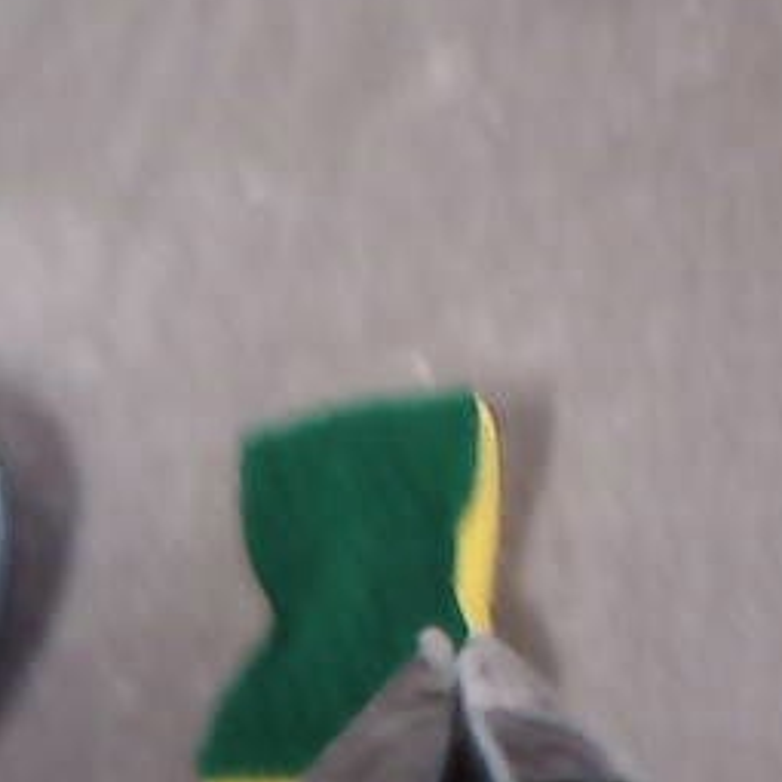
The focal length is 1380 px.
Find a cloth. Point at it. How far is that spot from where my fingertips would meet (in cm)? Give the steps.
Where the fingertips would meet: pixel (458, 680), depth ≈ 13.4 cm
Cloth: pixel (351, 571), depth ≈ 32.5 cm
Ahead = object depth - fingertip depth = 32.5 - 13.4 = 19.1 cm
Right of the fingertips ≈ -2.5 cm
Down from the fingertips ≈ 1.2 cm
Straight-line distance = sqrt(ahead^2 + right^2 + down^2) = sqrt(19.1^2 + (-2.5)^2 + 1.2^2) = 19.3 cm
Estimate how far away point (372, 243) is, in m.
0.432
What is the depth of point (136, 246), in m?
0.479
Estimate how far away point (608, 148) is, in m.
0.414
